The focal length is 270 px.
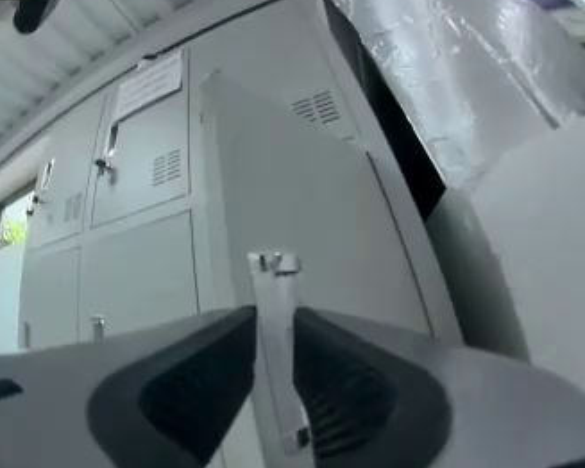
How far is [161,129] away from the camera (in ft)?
1.62

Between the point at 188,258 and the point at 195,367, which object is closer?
the point at 195,367

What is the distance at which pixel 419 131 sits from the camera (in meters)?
0.36

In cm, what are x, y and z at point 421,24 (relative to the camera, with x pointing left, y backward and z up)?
(-26.6, -40.4, 39.7)

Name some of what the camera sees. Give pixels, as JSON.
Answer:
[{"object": "door", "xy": [288, 163]}]

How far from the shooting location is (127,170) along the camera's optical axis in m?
0.49

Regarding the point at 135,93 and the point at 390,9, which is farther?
the point at 135,93

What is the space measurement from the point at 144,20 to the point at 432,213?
194.0 centimetres

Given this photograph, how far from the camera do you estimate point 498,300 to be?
268 millimetres

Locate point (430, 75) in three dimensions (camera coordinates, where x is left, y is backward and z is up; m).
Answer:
(-0.239, -0.379, 0.255)

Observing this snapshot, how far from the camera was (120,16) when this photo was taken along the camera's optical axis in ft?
3.76

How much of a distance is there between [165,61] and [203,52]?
0.408 feet

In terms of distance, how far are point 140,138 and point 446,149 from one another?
583mm

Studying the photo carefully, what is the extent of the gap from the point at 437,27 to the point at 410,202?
0.38 metres

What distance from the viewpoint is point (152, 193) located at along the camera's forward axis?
458mm

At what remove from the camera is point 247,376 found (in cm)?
11.4

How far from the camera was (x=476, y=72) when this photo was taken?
359 mm

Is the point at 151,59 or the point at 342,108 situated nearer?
the point at 342,108
